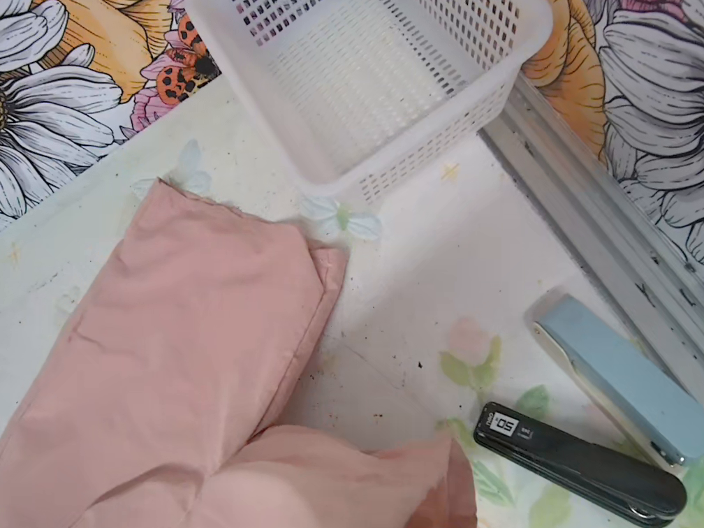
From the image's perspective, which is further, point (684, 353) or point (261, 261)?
point (261, 261)

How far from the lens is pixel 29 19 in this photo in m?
0.56

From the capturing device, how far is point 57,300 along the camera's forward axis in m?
0.60

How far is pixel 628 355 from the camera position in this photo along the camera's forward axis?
13.18 inches

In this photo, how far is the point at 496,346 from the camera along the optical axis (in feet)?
1.36

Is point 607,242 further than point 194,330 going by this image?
No

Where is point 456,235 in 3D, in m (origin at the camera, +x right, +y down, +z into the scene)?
(0.106, -0.024, 0.471)

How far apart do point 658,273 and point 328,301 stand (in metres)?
0.31

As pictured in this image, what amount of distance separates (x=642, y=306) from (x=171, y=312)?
480mm

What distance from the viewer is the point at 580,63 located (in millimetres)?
435

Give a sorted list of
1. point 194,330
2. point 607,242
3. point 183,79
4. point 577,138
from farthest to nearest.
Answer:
1. point 183,79
2. point 194,330
3. point 577,138
4. point 607,242

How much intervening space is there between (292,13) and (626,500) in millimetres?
624

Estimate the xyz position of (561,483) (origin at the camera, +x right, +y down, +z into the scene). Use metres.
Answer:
(0.165, 0.162, 0.344)

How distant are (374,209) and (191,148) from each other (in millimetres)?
271

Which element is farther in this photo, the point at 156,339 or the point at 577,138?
the point at 156,339

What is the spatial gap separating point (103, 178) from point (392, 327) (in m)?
0.45

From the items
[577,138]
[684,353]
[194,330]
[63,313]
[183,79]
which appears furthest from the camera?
[183,79]

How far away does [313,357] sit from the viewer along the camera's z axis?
18.41 inches

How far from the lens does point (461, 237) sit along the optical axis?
469mm

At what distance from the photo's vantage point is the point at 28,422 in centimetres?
54.4

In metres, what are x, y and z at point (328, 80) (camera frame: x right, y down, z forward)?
(-0.026, -0.204, 0.602)

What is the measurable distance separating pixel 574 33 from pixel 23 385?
68.4 centimetres

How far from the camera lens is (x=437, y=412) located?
1.341 feet
